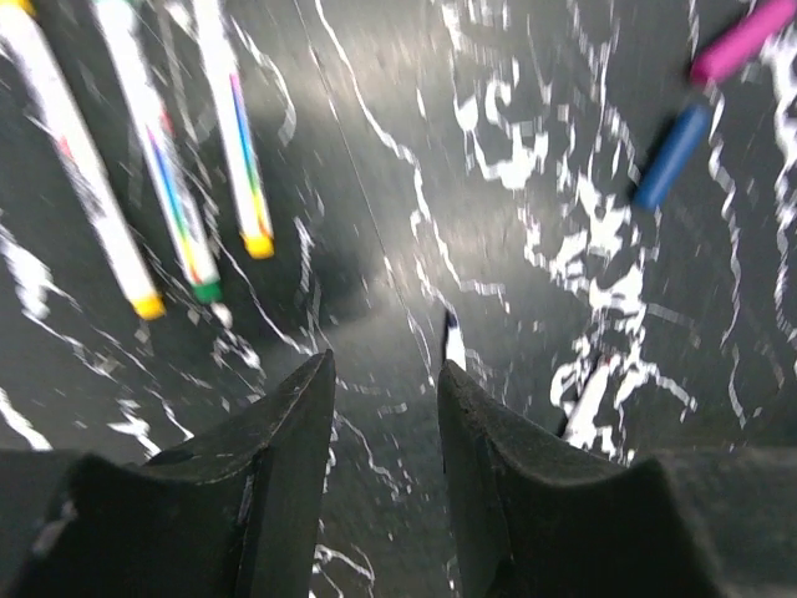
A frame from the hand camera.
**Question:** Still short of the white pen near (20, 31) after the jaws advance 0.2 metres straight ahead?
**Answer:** No.

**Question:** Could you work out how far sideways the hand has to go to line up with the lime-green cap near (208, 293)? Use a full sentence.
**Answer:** The left/right gap between the gripper fingers and the lime-green cap near (208, 293) measures 0.067 metres left.

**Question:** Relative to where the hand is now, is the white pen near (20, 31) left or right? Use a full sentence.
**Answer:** Compared with the jaws, the white pen near (20, 31) is off to the left.

